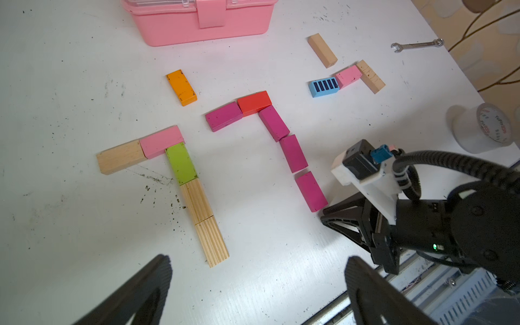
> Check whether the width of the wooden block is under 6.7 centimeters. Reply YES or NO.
YES.
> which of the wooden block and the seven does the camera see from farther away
seven
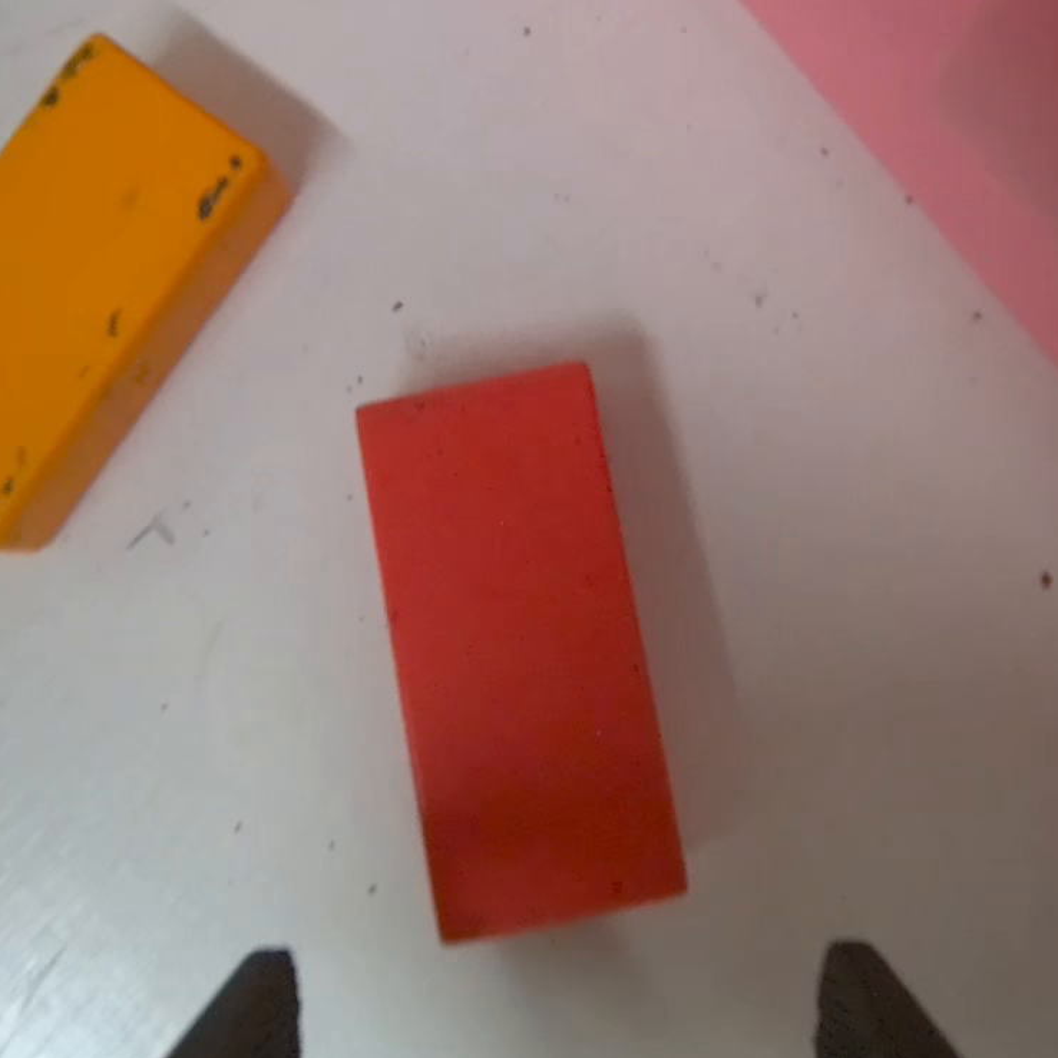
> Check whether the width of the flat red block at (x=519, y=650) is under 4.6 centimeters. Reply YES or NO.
YES.
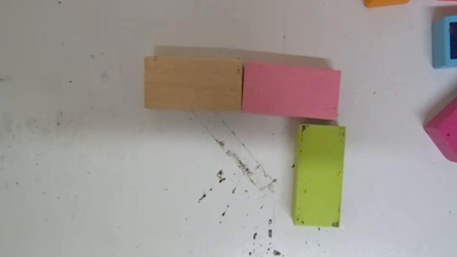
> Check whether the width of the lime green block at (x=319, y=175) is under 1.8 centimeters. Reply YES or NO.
NO.
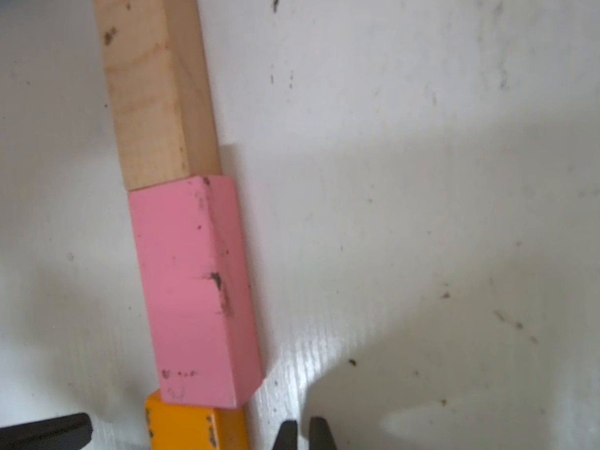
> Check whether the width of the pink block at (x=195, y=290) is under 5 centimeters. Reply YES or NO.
YES.
